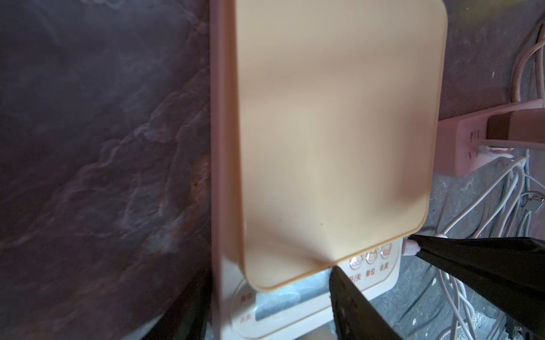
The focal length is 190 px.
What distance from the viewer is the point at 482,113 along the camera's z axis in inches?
6.70

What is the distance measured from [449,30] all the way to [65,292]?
310mm

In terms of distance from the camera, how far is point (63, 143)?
6.9cm

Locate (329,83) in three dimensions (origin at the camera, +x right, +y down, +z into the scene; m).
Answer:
(0.025, -0.034, 0.081)

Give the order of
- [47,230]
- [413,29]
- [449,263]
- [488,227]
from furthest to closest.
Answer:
1. [488,227]
2. [449,263]
3. [413,29]
4. [47,230]

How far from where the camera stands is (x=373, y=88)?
91 millimetres

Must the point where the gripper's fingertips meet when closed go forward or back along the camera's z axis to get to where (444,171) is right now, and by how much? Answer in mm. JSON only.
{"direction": "forward", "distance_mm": 65}

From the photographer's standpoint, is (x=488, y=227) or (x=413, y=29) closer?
(x=413, y=29)

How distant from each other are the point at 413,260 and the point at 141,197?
241mm

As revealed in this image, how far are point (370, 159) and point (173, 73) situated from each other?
0.098 meters

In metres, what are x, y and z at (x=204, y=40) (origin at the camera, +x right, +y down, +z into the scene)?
(-0.029, -0.053, 0.085)

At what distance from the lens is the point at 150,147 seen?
8.0cm

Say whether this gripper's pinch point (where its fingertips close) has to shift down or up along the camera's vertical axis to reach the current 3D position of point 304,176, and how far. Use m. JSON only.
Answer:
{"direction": "up", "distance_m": 0.047}

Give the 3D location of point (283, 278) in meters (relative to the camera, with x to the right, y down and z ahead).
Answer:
(0.006, 0.045, 0.084)

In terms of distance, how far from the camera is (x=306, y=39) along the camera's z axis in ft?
0.243

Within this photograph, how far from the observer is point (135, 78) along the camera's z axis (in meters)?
0.075

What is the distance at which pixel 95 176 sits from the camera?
0.073m

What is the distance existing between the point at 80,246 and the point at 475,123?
26.8 centimetres

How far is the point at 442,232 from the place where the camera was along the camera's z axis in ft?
0.702

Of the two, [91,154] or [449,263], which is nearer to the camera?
[91,154]

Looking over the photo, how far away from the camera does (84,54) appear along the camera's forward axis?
6.8 centimetres

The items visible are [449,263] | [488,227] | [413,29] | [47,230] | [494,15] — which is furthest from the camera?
[488,227]

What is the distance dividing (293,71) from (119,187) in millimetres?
82

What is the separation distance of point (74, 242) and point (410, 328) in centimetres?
29.5

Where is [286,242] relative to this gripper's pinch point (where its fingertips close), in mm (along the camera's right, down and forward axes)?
(7, -21, -14)

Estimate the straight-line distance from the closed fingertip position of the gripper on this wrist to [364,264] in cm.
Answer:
6.9

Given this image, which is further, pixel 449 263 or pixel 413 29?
pixel 449 263
